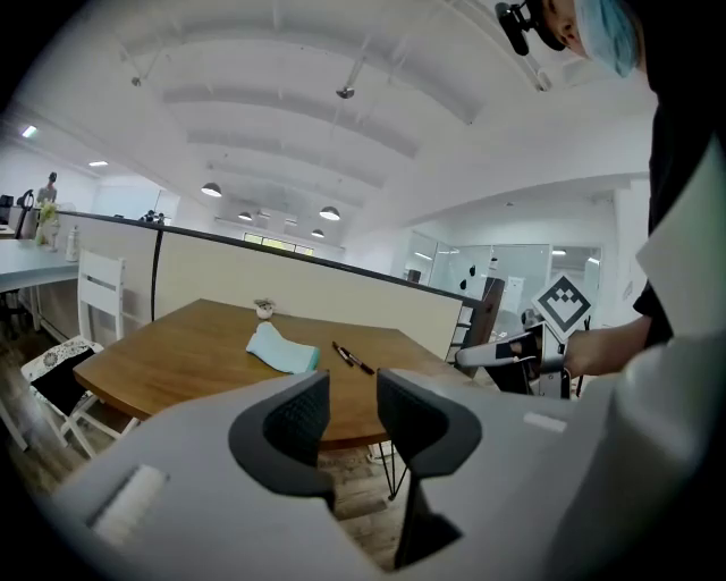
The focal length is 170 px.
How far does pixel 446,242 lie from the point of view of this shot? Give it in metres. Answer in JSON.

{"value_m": 4.4}

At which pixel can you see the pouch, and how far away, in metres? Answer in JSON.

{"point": [283, 348], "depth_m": 0.4}

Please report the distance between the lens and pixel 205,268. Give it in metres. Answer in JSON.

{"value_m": 0.6}

